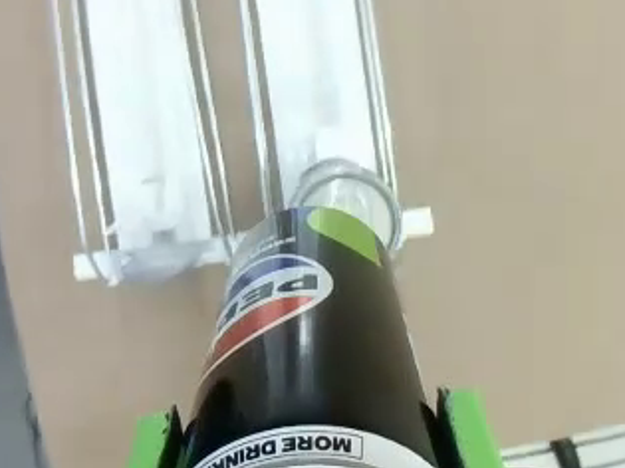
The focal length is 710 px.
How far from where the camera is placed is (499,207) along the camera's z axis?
1.602 ft

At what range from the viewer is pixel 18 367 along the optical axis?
144.4cm

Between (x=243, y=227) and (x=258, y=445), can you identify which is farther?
(x=243, y=227)

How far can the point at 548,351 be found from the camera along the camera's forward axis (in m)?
0.502

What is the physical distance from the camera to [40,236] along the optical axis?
485 mm

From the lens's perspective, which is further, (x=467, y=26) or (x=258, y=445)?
(x=467, y=26)

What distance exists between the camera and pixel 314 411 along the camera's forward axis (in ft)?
0.385

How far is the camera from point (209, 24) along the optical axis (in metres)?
0.466

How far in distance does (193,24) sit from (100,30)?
0.214ft

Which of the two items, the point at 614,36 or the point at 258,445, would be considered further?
the point at 614,36

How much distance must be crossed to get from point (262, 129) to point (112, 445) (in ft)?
0.842

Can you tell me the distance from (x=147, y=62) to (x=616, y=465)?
579 mm

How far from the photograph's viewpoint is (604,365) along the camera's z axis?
0.504 metres

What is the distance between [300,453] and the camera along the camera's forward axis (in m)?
0.109

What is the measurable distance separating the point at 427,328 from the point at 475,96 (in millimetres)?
165

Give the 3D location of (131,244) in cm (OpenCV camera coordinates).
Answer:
(-12.3, 0.7, 47.8)

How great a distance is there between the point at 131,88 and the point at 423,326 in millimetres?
260

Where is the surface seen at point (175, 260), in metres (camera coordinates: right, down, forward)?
(-0.093, 0.018, 0.479)

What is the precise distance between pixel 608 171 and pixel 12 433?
54.99 inches

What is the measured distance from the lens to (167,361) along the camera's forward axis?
498 millimetres

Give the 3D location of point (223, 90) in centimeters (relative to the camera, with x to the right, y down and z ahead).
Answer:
(-6.0, -9.7, 47.2)
